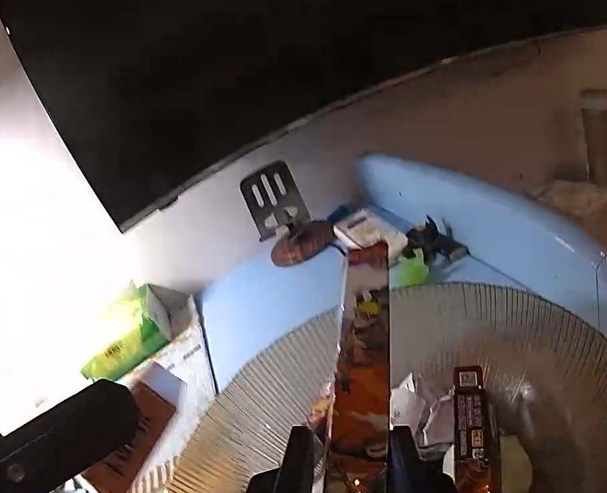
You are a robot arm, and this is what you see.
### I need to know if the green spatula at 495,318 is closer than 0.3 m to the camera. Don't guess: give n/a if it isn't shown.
n/a

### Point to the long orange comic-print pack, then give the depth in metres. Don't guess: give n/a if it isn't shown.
362,395, 0.114 m

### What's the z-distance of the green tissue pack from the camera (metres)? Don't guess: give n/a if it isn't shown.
The green tissue pack lies at roughly 0.490 m from the camera.

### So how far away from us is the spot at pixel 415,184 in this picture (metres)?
From where the picture was taken, the spot at pixel 415,184 is about 0.431 m away.

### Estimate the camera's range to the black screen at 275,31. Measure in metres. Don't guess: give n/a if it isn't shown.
The estimated depth of the black screen at 275,31 from the camera is 0.417 m.

